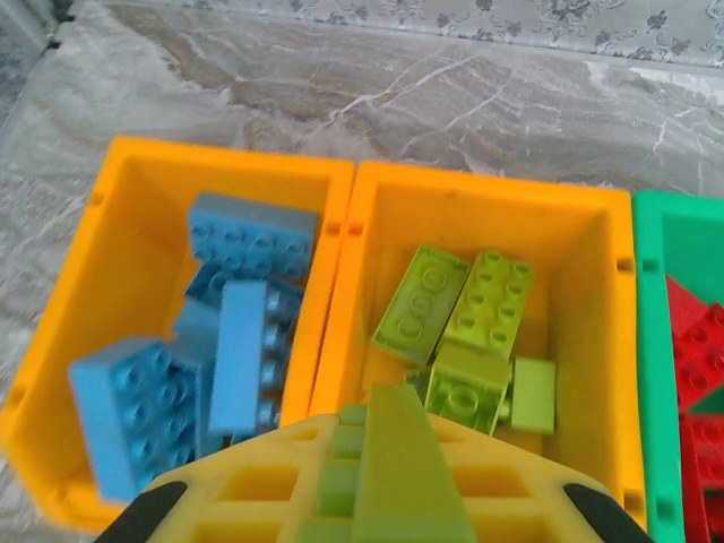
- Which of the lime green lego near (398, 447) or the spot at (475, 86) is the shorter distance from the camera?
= lime green lego near (398, 447)
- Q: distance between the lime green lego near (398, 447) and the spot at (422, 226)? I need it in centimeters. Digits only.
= 18.0
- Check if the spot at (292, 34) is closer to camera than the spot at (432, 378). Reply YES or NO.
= NO
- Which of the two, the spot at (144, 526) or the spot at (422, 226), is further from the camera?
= spot at (422, 226)
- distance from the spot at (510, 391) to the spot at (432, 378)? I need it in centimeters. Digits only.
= 4.1
